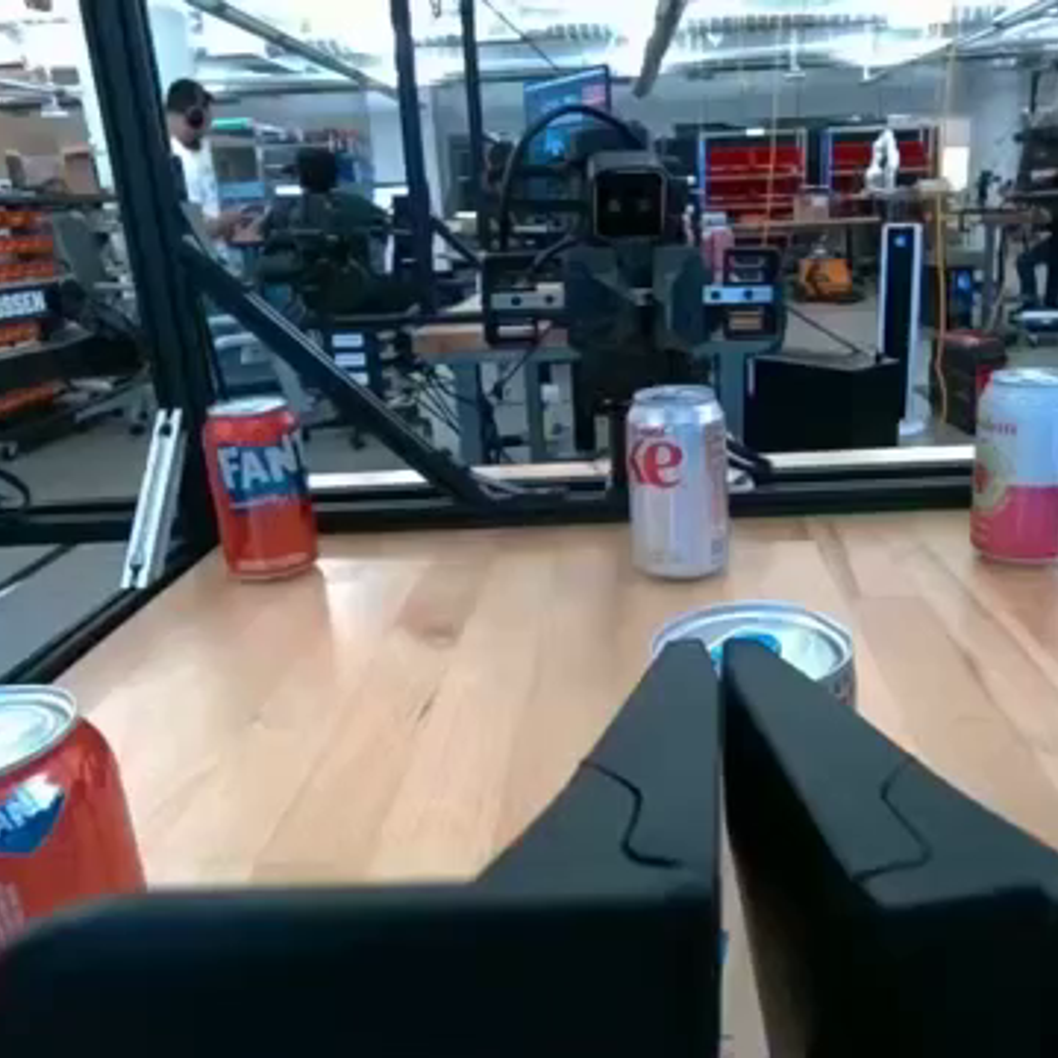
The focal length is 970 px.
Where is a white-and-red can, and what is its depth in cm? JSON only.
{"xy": [1033, 415], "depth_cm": 60.4}
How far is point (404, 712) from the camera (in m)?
0.494
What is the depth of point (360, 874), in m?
0.374
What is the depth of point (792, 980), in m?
0.080
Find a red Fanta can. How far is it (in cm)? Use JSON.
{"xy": [254, 445], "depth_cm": 64.4}
